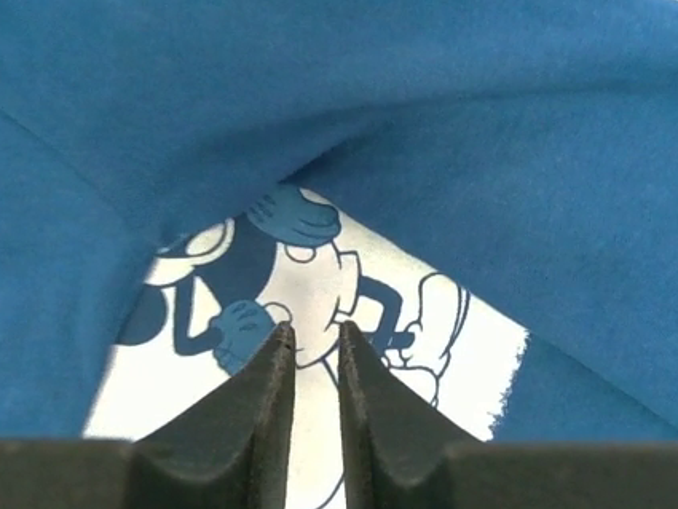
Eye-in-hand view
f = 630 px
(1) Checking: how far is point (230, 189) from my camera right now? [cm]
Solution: Estimated at 18.6 centimeters.
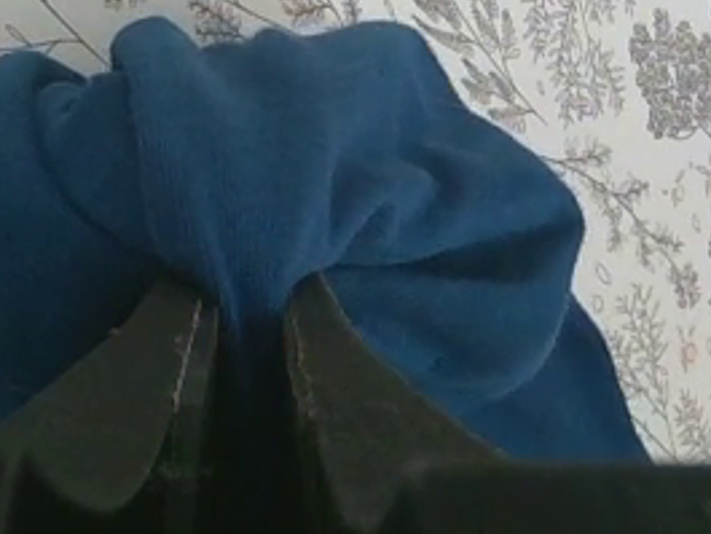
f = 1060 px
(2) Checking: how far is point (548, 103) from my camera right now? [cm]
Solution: Estimated at 38.3 centimeters.
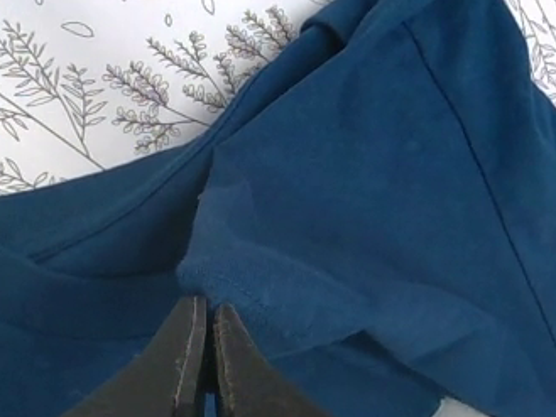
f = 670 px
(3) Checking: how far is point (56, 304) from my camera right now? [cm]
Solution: Estimated at 21.0 centimeters.
